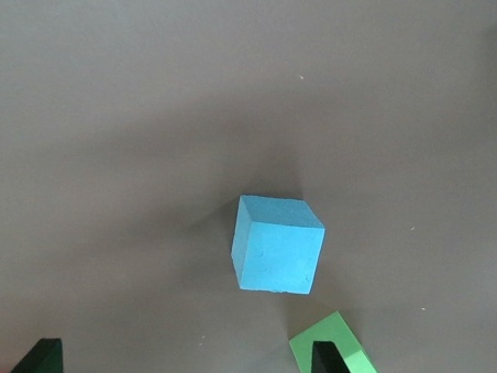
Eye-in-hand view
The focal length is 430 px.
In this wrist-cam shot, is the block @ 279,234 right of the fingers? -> Yes
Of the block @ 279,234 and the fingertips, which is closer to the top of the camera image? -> The block @ 279,234
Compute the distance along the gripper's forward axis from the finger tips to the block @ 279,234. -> ~6.8 inches
